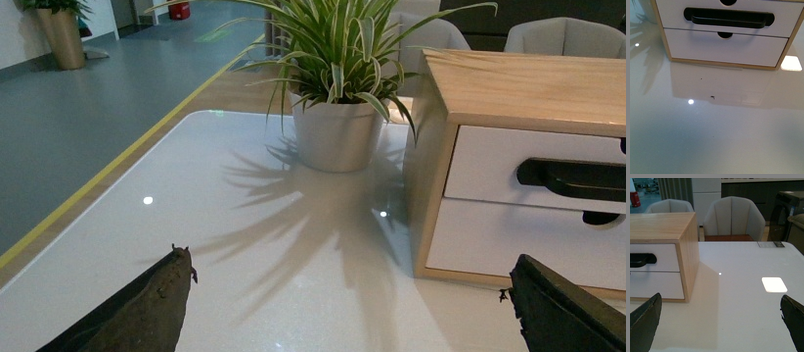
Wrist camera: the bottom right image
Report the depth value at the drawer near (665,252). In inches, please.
around 13.5in
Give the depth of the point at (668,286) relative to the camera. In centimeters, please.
around 40.0cm
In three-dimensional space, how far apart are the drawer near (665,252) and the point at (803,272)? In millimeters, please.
around 556mm
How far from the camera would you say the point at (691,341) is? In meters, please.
around 0.352m
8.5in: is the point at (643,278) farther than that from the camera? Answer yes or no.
yes
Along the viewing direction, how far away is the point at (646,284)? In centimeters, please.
around 39.7cm
